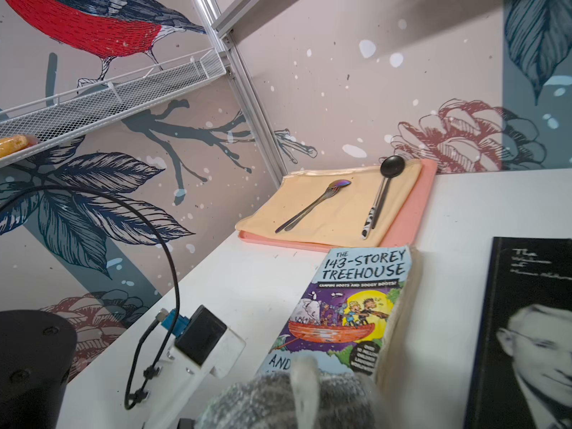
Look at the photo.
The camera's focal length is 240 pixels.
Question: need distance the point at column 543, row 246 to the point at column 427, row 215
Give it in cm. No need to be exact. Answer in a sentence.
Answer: In the real scene, the point at column 543, row 246 and the point at column 427, row 215 are separated by 14 cm, point to point.

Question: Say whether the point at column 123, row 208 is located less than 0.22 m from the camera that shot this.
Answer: no

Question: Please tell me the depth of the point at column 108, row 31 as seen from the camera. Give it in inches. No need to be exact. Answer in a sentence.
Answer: From the lens, the point at column 108, row 31 is about 19 in away.

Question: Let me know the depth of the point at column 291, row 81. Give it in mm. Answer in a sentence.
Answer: In this image, the depth of the point at column 291, row 81 is roughly 581 mm.

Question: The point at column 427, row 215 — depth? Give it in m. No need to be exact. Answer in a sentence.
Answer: From the lens, the point at column 427, row 215 is about 0.37 m away.

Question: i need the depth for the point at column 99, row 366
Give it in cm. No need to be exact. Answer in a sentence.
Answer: Looking through the camera, the point at column 99, row 366 is about 39 cm away.

